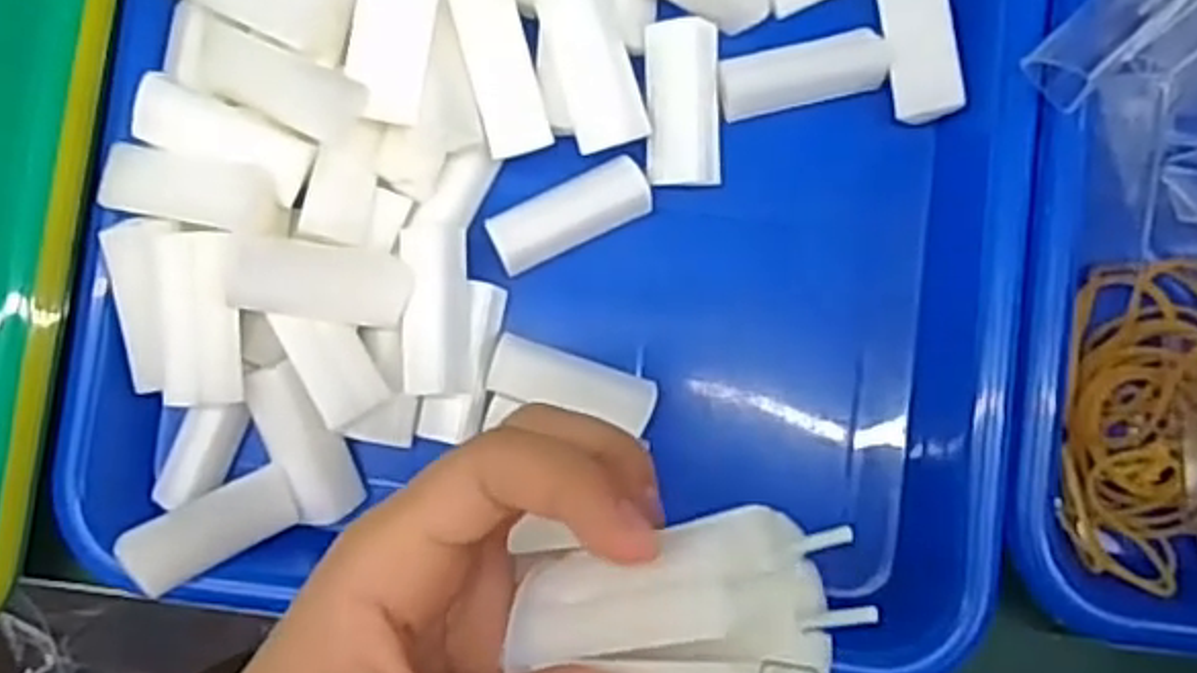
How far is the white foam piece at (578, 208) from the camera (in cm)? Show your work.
Opposite edges: (493, 250), (646, 177)
Real size ≈ 4.8 cm
Apparent size = √((646 − 493)² + (250 − 177)²) = 170 px
Focal length ≈ 1140 px
Distance from the camera = focal length × real size / apparent size = 1140 × 4.8 / 170 = 32.2 cm
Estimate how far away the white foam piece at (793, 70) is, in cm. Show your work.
Opposite edges: (719, 93), (888, 56)
Real size ≈ 5.0 cm
Apparent size = √((888 − 719)² + (93 − 56)²) = 173 px
Distance from the camera = focal length × real size / apparent size = 1140 × 5.0 / 173 = 32.9 cm
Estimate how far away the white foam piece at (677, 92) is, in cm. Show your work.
Opposite edges: (680, 17), (684, 188)
Real size ≈ 4.8 cm
Apparent size = √((684 − 680)² + (188 − 17)²) = 171 px
Distance from the camera = focal length × real size / apparent size = 1140 × 4.8 / 171 = 32.0 cm
